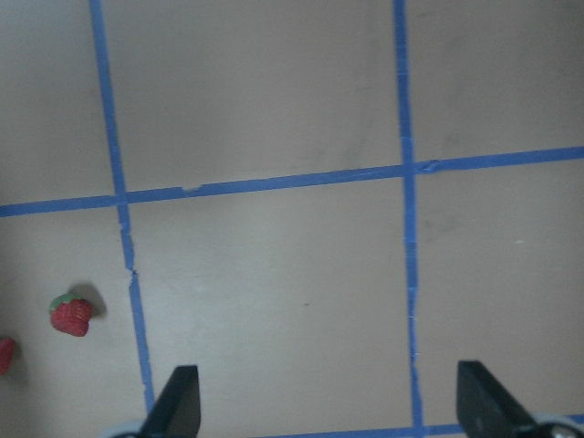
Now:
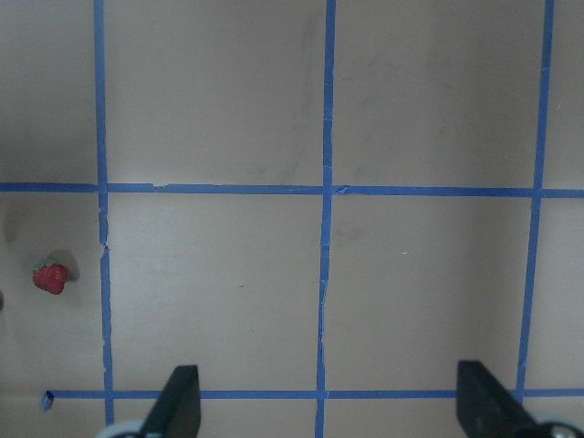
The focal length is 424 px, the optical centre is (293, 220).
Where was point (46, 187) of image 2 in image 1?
[52, 205]
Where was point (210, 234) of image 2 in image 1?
[260, 242]
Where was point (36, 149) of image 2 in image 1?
[35, 159]
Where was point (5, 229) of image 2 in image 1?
[12, 261]
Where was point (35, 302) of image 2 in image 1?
[58, 346]
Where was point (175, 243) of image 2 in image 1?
[218, 258]
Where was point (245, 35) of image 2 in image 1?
out of view
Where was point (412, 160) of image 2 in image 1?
[521, 116]
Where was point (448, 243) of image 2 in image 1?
[578, 223]
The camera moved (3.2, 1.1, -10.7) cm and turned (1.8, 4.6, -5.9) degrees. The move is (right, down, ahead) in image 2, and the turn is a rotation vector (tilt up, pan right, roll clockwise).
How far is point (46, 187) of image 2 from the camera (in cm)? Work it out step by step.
Same point in image 1: (52, 205)
Lens distortion: small
With the camera's turn undone = (52, 205) rotated by (-1.8, -4.6, 5.9) degrees = (8, 190)
Shift in x = 8 − 46 = -38 px
Pixels from centre = 8 − 293 = -285 px
Depth = (focal length × move right − pixels from centre × move ahead) / shift = (424 × 3.2 − (-285) × (-10.7)) / (-38) = (1356.8 − 3049.5) / (-38) = -1692.7 / (-38) = 44.5 cm
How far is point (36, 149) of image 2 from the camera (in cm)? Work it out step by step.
Same point in image 1: (35, 159)
Lens distortion: small
With the camera's turn undone = (35, 159) rotated by (-1.8, -4.6, 5.9) degrees = (-5, 140)
Shift in x = -5 − 36 = -41 px
Pixels from centre = -5 − 293 = -298 px
Depth = (focal length × move right − pixels from centre × move ahead) / shift = (424 × 3.2 − (-298) × (-10.7)) / (-41) = (1356.8 − 3188.6) / (-41) = -1831.8 / (-41) = 44.7 cm
